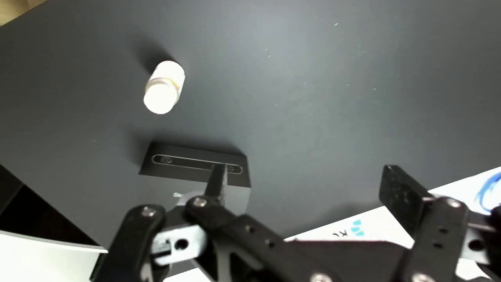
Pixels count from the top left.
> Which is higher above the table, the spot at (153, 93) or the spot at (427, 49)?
the spot at (153, 93)
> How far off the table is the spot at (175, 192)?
~10.4 centimetres
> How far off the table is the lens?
~50.1 centimetres
